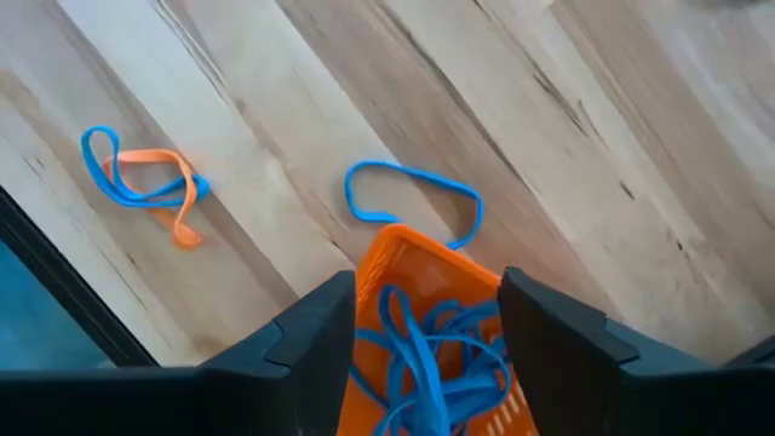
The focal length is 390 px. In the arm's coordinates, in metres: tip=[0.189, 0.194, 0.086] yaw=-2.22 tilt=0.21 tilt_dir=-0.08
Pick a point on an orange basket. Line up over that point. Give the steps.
Orange basket: pixel (409, 262)
Where the gripper would land: (437, 219)
Offset right in the image ≈ -0.014 m
Offset up in the image ≈ -0.022 m
Image right, in the arm's axes = (cos(yaw), sin(yaw)) = (cos(-2.22), sin(-2.22)) = (-0.605, -0.797)
Image up, in the arm's axes = (-sin(yaw), cos(yaw)) = (0.797, -0.605)
Move = offset right * image right + offset up * image up = -0.014 * (-0.605, -0.797) + (-0.022) * (0.797, -0.605) = (-0.009, 0.024) m
Goal = tip + move = (0.189, 0.194) + (-0.009, 0.024) = (0.180, 0.218) m
Distance to move = sqrt((-0.009)^2 + 0.024^2) = 0.026 m
Lined up before the move (within 0.02 m)? 0.026 >= 0.02, so no
